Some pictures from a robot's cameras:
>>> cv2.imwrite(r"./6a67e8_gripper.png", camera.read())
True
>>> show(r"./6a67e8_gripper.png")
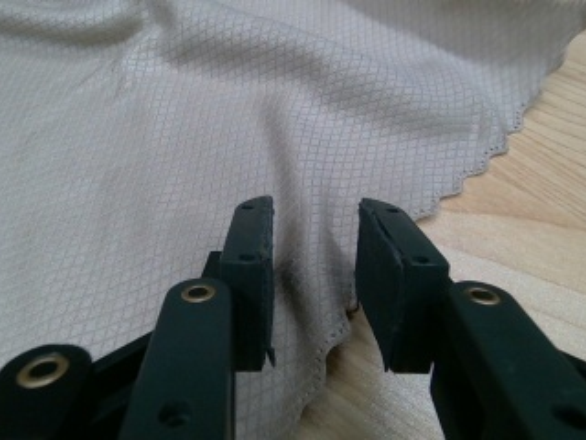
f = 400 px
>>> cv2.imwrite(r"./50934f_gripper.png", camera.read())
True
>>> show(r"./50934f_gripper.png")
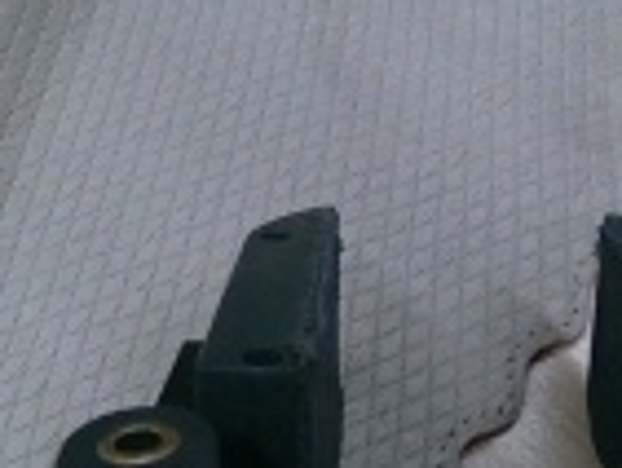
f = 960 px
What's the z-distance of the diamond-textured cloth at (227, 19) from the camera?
142mm

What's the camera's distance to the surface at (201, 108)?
134mm

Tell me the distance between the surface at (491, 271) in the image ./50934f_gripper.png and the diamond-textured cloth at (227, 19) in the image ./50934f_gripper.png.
55mm

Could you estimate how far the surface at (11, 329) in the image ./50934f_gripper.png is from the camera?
117mm

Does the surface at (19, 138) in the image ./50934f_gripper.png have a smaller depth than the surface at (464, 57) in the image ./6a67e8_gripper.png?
yes

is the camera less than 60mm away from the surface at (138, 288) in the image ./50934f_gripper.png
no

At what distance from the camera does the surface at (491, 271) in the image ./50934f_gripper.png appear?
118mm

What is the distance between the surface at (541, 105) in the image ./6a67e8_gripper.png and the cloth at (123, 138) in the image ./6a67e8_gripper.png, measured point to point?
151mm

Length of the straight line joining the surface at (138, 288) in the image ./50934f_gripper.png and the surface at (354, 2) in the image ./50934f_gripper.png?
56mm

